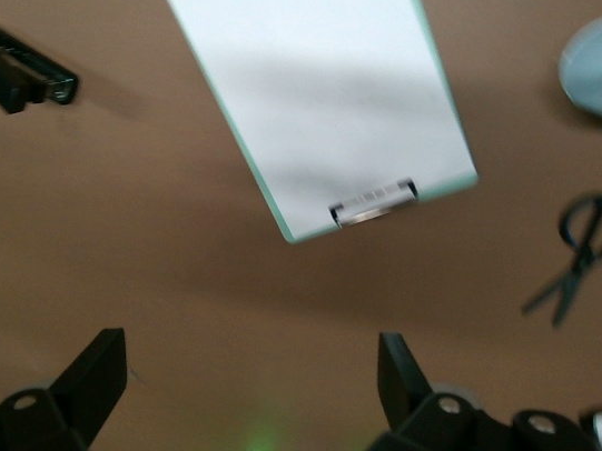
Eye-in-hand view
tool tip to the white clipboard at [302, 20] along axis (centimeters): 27.9
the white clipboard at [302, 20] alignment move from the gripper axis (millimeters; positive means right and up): [+31, +191]
